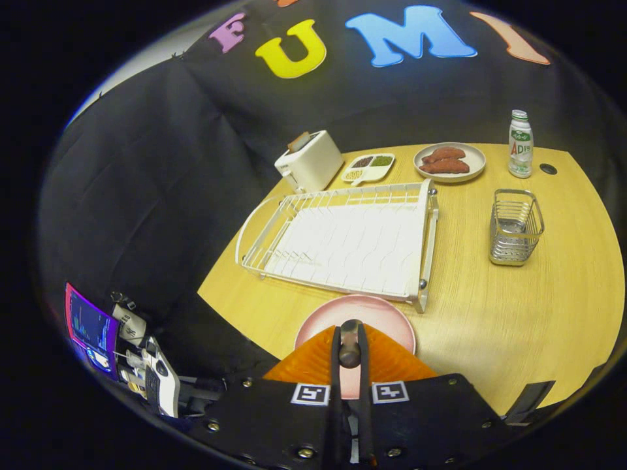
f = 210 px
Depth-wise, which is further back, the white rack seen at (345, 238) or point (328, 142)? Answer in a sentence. As for the white rack seen at (345, 238) and point (328, 142), the farther away is point (328, 142).
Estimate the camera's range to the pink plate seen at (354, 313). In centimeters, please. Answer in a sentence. From the lens, the pink plate seen at (354, 313) is about 32.4 centimetres away.
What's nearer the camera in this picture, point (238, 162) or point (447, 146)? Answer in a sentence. Of point (238, 162) and point (447, 146), the camera is closer to point (447, 146).
